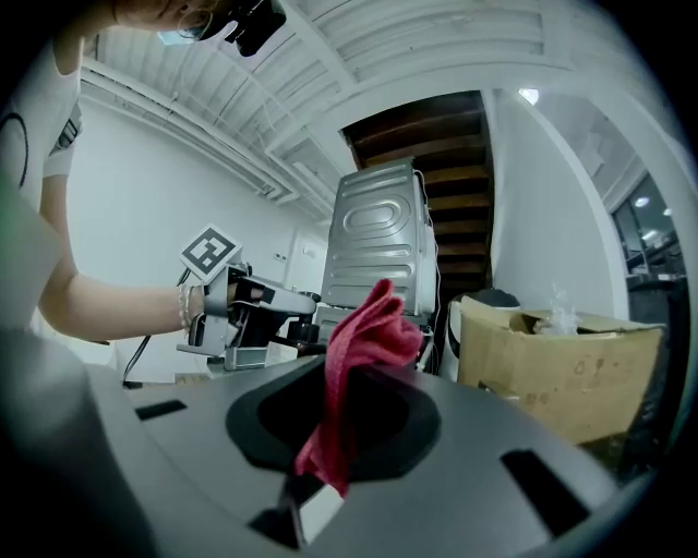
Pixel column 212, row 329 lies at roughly 6.3 inches from the camera.
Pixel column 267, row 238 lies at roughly 82.9 inches from the camera.
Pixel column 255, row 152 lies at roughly 57.3 inches from the camera.
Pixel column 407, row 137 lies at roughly 45.5 inches from the camera.
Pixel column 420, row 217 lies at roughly 27.2 inches from the camera.
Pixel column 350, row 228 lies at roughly 33.0 inches from the camera.
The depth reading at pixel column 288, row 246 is 95.0 inches.
